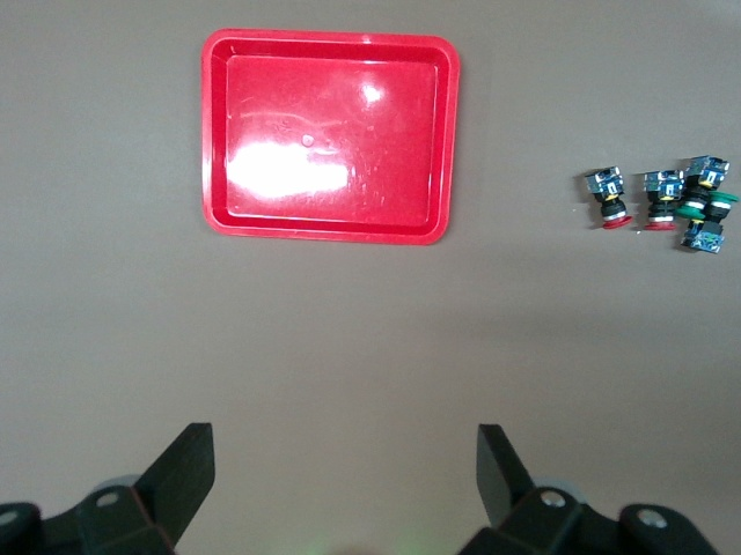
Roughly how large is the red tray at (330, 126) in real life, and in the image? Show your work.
Physical size ≈ 32.9 cm
Edges: (203, 131), (453, 141)
Size in the image = √((453 − 203)² + (141 − 131)²) = 250 px
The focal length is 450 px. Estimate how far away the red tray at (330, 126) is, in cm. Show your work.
Depth = focal length × physical size / size in the image = 450 × 32.9 / 250 = 59.2 cm
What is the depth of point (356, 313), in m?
0.65
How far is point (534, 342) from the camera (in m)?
0.65
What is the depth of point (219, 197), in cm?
61.8
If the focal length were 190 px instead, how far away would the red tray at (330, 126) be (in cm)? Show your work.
Depth = focal length × physical size / size in the image = 190 × 32.9 / 250 = 25.0 cm
